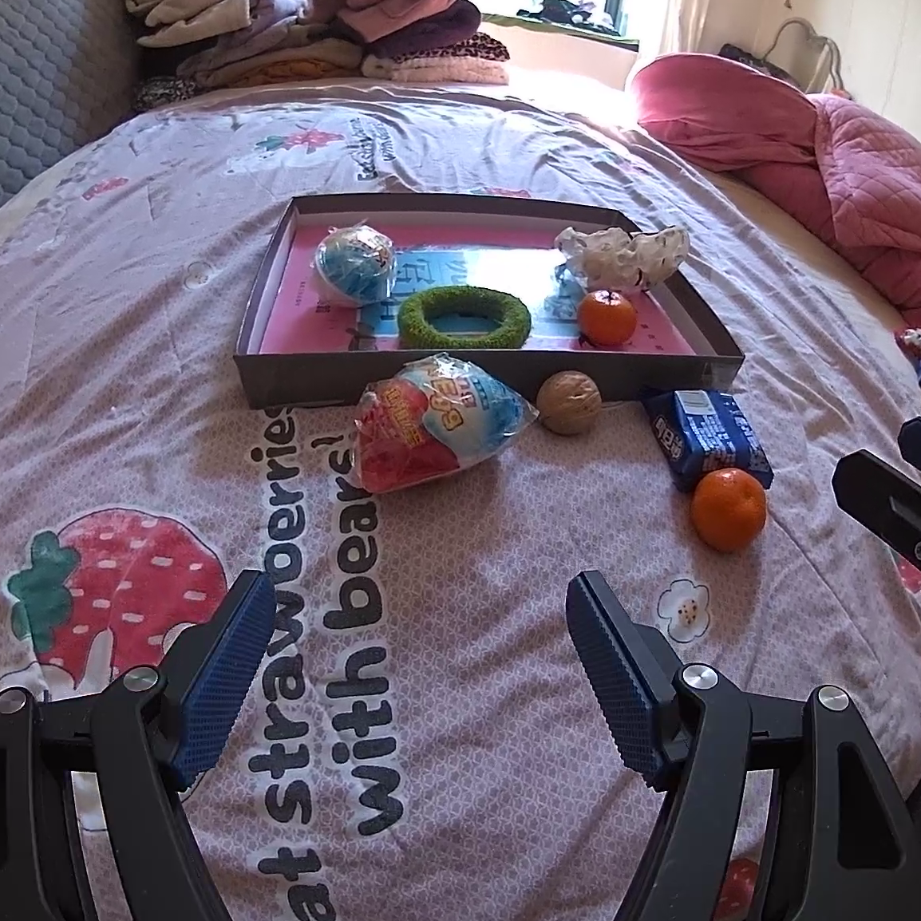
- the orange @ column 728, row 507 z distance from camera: 19 cm
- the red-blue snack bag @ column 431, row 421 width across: 5 cm
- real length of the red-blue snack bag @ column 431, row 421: 7 cm
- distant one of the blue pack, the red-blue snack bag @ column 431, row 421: the blue pack
